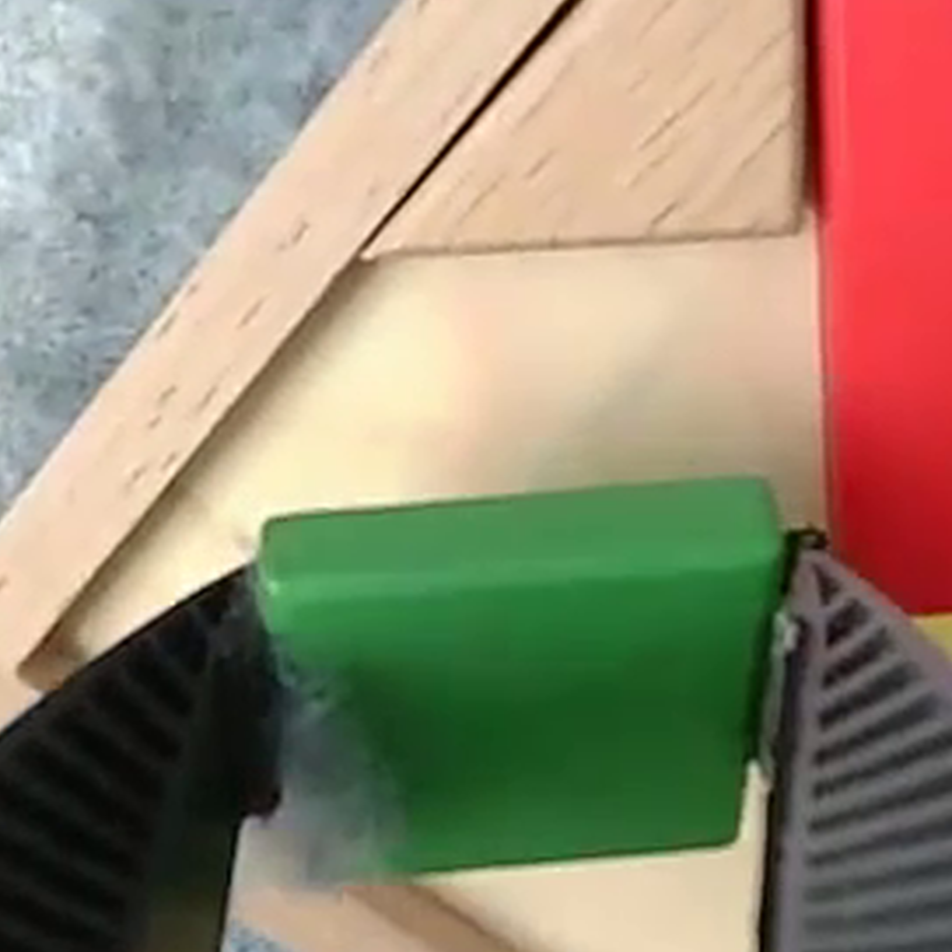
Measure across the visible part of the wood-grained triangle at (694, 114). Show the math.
Actual span ≈ 2.3 cm
Endpoints: (572, 8), (802, 207)
Span in the image = √((802 - 572)² + (207 - 8)²) = 304 px
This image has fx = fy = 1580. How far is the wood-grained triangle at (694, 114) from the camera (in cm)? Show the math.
Depth = focal length · actual span / span in the image = 1580 · 2.3 / 304 = 12.0 cm
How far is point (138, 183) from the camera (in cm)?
13.6
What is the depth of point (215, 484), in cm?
14.3
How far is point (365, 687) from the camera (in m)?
0.12
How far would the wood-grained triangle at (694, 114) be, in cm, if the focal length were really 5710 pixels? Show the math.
Depth = focal length · actual span / span in the image = 5710 · 2.3 / 304 = 43.2 cm
